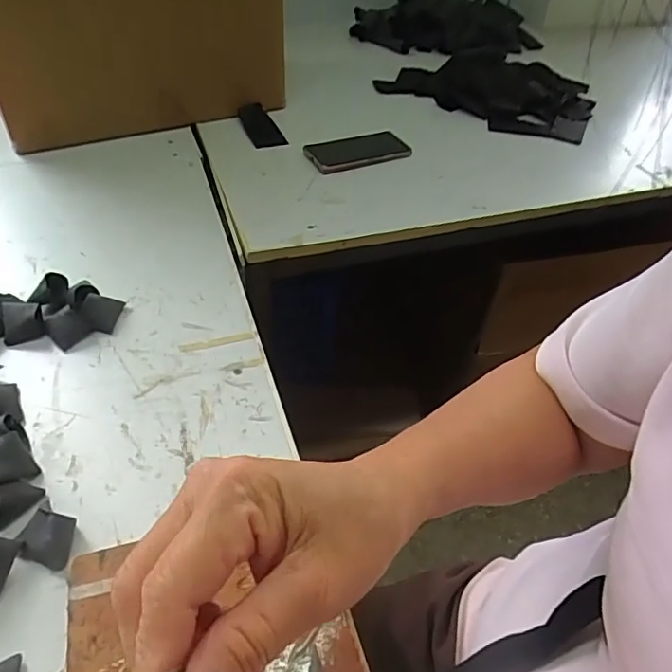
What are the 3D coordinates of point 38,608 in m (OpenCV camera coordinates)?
(-0.208, 0.190, 0.381)

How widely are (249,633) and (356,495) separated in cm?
5.7

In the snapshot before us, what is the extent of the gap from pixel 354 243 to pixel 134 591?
589mm

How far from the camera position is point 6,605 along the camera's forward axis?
38.1 centimetres

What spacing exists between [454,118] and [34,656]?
0.96 m

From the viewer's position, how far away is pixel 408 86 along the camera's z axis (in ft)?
3.49

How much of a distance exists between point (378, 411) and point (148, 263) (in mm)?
749

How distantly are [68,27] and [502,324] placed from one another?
1001 millimetres

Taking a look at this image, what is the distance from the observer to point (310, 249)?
70.1cm

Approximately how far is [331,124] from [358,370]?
0.57m

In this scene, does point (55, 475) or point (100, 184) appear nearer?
point (55, 475)

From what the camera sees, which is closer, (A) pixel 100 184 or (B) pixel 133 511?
(B) pixel 133 511

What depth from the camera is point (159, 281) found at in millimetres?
622

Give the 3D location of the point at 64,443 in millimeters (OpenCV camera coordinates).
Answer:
(-236, 93, 472)

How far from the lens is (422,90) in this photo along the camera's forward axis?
3.461ft

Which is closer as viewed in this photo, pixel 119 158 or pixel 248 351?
pixel 248 351

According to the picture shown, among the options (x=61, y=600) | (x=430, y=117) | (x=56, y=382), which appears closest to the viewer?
(x=61, y=600)

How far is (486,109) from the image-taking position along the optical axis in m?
0.99

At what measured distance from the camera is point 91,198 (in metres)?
0.76

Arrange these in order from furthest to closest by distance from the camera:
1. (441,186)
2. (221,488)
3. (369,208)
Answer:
(441,186) → (369,208) → (221,488)

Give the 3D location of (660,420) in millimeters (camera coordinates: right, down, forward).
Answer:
(152, 39, 261)

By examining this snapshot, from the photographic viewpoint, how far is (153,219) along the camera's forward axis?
2.388ft

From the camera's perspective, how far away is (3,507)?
0.41 m
